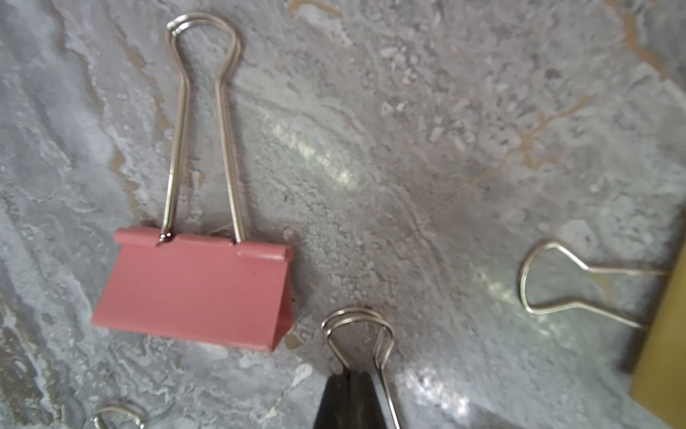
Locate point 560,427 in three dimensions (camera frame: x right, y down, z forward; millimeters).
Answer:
(64, 59, 93)

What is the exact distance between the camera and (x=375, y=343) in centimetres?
9.5

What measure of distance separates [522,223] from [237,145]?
7.8cm

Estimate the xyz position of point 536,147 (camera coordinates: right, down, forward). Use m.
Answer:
(0.047, -0.015, 0.075)

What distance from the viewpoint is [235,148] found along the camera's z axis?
0.09 metres

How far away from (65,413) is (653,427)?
0.642 feet

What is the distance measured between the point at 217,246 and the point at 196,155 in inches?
0.96

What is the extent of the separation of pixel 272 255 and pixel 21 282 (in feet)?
0.31

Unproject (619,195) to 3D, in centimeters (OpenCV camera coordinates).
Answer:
(6.7, -0.4, 7.5)

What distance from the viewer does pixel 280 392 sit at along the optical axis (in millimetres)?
105

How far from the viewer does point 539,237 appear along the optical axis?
0.08m

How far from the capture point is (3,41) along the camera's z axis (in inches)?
3.47

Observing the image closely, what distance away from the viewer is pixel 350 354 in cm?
9.7

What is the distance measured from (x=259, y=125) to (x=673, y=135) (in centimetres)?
9.9

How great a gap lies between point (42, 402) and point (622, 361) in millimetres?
195

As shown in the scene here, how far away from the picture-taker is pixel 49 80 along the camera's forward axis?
89mm

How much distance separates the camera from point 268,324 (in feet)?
0.26

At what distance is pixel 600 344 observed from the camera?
3.35 inches
